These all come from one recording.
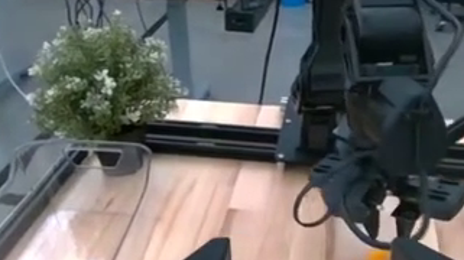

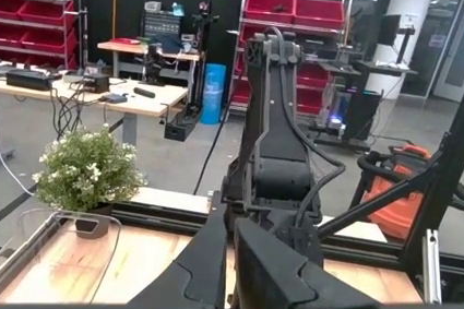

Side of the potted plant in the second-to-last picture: left.
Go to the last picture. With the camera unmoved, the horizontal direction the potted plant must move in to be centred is right.
